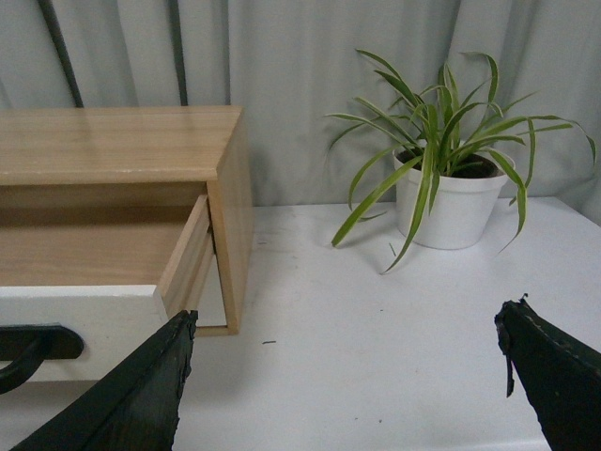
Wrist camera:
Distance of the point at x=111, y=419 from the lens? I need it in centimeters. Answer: 6.5 cm.
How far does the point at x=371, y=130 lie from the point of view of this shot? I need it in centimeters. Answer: 63.5 cm.
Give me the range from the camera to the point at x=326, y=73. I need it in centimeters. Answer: 58.5 cm.
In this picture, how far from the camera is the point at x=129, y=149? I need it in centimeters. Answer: 37.7 cm.
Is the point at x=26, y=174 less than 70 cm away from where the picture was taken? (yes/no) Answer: Yes.
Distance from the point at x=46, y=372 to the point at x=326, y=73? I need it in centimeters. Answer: 52.4 cm.
